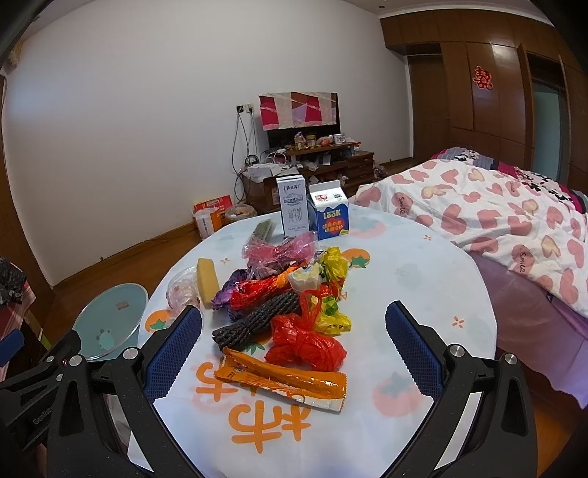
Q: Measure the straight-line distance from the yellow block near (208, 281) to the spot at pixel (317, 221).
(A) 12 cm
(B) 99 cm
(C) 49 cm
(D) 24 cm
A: D
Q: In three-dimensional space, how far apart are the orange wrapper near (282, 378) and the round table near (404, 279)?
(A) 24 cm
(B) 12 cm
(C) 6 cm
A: A
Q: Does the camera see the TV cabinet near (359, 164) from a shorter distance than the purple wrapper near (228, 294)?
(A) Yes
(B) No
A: B
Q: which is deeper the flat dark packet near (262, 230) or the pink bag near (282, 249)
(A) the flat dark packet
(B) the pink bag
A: A
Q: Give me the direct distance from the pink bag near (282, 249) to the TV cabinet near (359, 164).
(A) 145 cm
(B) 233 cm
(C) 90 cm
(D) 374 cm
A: B
